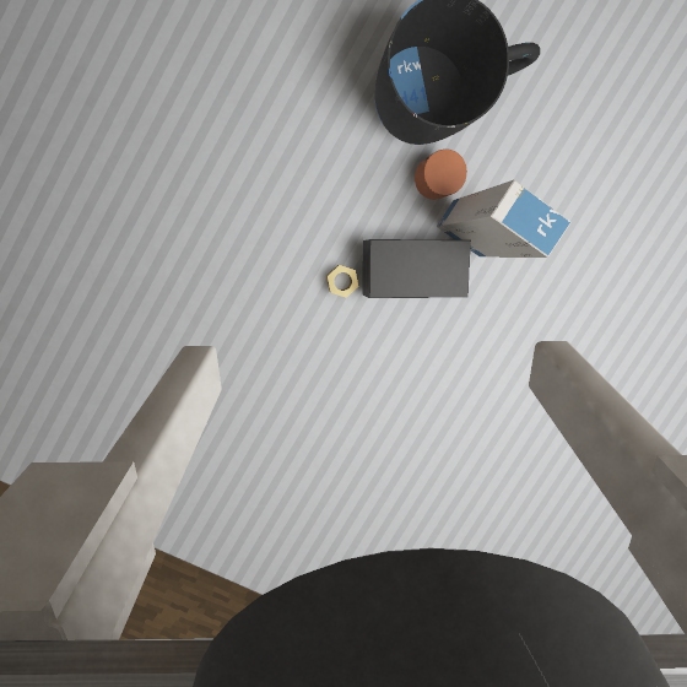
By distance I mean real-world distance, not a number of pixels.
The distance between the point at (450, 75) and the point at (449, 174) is 9.0 cm.
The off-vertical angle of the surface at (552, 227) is 90 degrees.
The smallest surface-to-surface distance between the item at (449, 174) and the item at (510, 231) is 0.7 cm.
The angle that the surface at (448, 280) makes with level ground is 0 degrees.
